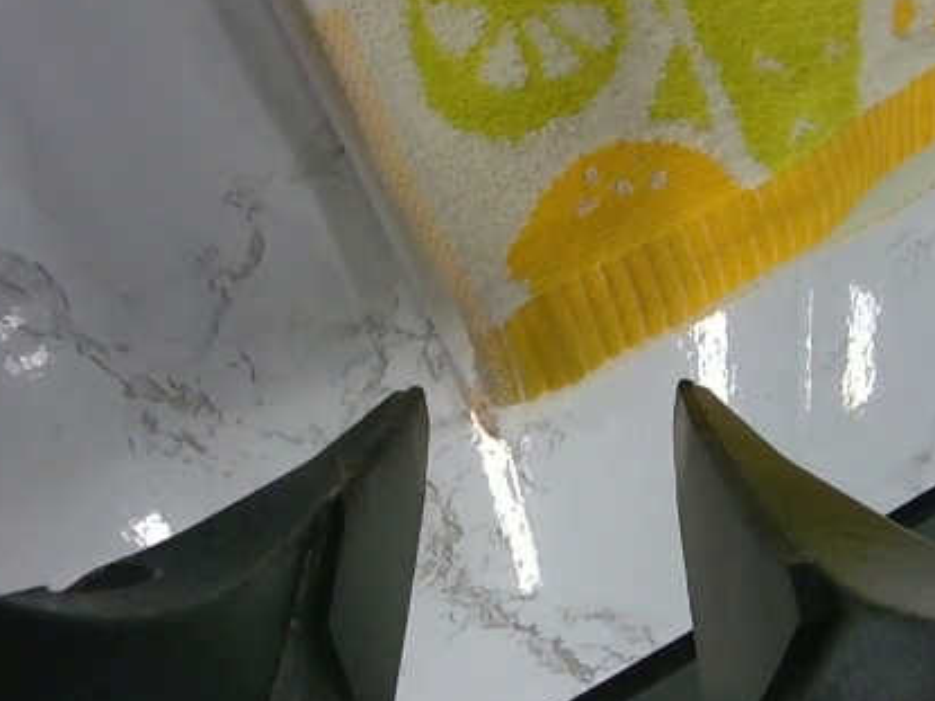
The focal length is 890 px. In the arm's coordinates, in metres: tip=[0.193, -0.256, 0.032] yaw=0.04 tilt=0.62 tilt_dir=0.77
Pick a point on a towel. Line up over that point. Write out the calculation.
Towel: at (661, 16)
Going straight down, the gripper lands at: (531, 395)
Offset right in the image ≈ 0.028 m
Offset up in the image ≈ 0.060 m
Image right, in the arm's axes = (cos(yaw), sin(yaw)) = (cos(0.04), sin(0.04)) = (0.999, 0.040)
Image up, in the arm's axes = (-sin(yaw), cos(yaw)) = (-0.040, 0.999)
Move = offset right × image right + offset up × image up = 0.028 × (0.999, 0.040) + 0.060 × (-0.040, 0.999) = (0.026, 0.061) m
Target = tip + move = (0.193, -0.256) + (0.026, 0.061) = (0.219, -0.195) m
Length of the move = √(0.026² + 0.061²) = 0.066 m
Already lined up (within 0.02 m)? 0.066 ≥ 0.02, so no
